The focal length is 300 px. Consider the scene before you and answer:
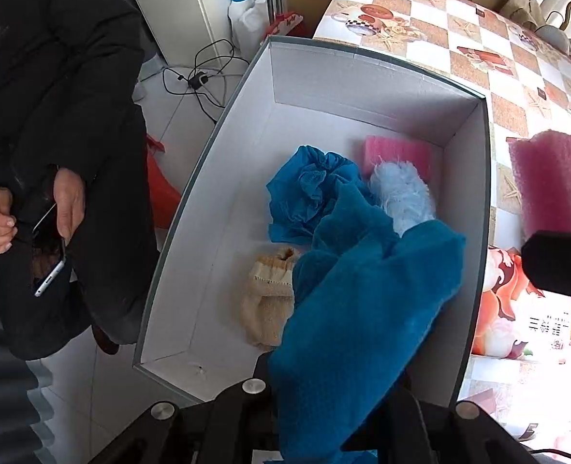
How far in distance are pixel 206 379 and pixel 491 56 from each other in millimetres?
574

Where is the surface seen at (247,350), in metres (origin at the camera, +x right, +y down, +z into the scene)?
(-0.035, 0.104, 0.248)

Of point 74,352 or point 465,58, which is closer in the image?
point 465,58

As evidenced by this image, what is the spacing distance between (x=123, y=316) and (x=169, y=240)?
0.847ft

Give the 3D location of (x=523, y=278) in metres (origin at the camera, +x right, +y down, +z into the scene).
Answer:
(0.199, 0.036, 0.188)

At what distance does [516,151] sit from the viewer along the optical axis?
0.235ft

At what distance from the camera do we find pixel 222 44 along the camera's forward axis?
955 mm

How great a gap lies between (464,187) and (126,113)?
470mm

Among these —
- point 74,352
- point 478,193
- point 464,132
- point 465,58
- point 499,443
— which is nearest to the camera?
point 499,443

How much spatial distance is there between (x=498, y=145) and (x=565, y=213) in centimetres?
31.5

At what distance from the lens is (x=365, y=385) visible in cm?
5.3

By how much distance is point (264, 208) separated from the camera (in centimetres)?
28.2

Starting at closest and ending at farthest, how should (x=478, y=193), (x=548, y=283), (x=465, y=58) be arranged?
(x=548, y=283) < (x=478, y=193) < (x=465, y=58)

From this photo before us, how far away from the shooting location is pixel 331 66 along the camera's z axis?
24.4 centimetres

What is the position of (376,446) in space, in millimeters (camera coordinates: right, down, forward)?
(23, 57, 61)

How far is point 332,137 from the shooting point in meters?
0.30

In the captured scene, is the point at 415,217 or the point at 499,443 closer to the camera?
the point at 499,443

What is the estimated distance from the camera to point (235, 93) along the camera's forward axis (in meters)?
0.21

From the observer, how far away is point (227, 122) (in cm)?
20.9

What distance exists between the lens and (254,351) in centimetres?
24.7

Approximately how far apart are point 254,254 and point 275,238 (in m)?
0.03

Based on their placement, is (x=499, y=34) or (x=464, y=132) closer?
(x=464, y=132)

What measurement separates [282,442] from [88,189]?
43.5 cm
